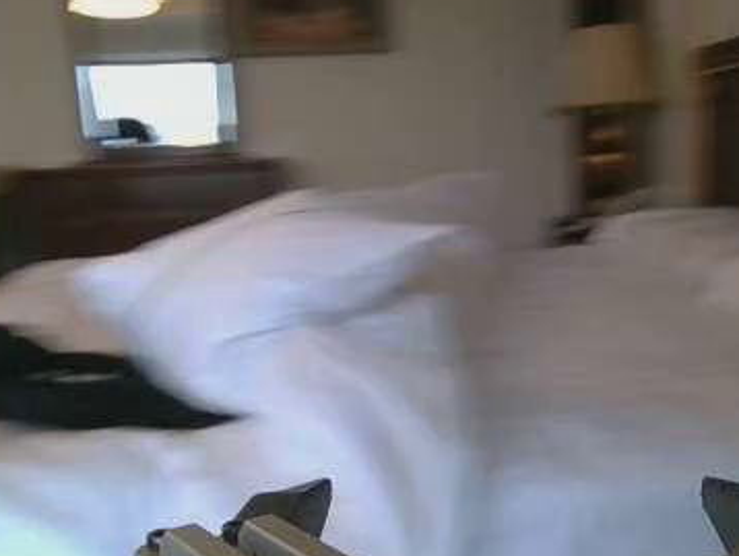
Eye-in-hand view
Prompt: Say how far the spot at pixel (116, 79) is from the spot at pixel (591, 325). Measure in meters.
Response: ~3.355m.

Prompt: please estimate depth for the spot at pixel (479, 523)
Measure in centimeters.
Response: ~82.1cm.

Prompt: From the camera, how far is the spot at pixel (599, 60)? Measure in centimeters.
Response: ~295.4cm.

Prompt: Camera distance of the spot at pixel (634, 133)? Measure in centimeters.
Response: ~323.3cm.

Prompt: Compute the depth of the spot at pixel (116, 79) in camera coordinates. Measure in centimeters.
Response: ~420.2cm.

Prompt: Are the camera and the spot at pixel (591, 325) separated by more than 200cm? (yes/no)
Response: No.

